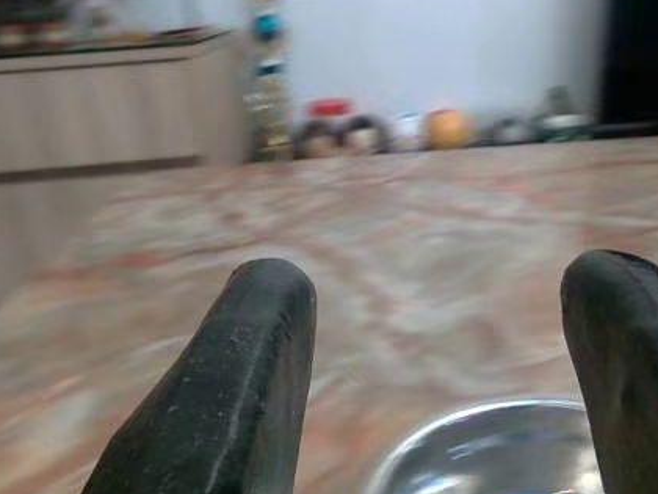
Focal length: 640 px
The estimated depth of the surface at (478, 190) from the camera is 75.9 cm.
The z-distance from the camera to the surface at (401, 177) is 84.1 cm.
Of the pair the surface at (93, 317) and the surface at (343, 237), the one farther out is the surface at (343, 237).
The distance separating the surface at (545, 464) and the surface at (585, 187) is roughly 55.4 cm.
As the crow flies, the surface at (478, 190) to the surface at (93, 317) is 45.5 cm.
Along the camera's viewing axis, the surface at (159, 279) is 57.2 cm out.
